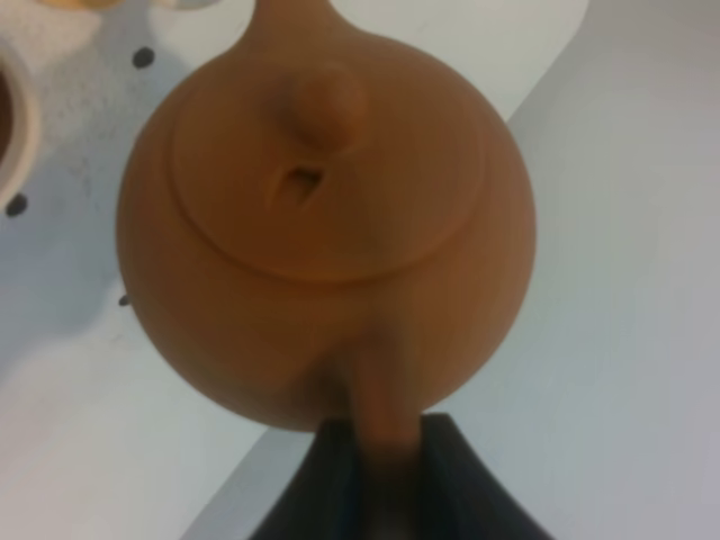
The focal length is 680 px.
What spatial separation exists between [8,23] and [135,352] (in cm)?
15.2

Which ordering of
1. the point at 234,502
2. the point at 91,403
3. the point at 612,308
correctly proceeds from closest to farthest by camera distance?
1. the point at 91,403
2. the point at 234,502
3. the point at 612,308

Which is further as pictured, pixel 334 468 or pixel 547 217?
pixel 547 217

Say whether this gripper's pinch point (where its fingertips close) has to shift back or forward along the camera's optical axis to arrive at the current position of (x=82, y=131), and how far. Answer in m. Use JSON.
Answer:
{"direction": "forward", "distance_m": 0.100}

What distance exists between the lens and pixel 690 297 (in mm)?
497

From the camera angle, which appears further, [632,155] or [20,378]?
[632,155]

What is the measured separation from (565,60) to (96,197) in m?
0.444

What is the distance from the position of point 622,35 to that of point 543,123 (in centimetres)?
9.4

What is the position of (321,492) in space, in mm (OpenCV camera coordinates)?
(-5, 29, 90)

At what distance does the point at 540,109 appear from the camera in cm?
56.2

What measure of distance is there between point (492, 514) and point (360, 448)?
0.078 feet

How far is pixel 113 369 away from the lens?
0.953 ft

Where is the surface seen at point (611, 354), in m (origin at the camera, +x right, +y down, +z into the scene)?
(0.182, 0.061, 0.505)

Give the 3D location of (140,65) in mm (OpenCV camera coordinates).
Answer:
(-73, -68, 227)

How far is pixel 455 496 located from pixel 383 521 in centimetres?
1.6

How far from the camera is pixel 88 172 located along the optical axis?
230 mm

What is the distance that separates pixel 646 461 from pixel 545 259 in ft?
0.527

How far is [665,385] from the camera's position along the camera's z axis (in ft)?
1.606

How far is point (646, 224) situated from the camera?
0.518 m

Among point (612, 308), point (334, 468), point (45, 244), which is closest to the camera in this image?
point (334, 468)

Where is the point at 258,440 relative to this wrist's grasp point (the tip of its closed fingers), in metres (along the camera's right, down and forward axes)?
(-0.069, 0.078, 0.321)

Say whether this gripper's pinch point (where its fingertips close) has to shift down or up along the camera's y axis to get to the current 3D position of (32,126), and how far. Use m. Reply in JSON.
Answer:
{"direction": "up", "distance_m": 0.063}

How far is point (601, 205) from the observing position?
531 mm

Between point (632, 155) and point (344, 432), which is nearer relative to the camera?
point (344, 432)

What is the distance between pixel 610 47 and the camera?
559mm

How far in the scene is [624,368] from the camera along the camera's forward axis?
50.0 centimetres

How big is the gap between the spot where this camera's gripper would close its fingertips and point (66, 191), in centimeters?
15.6
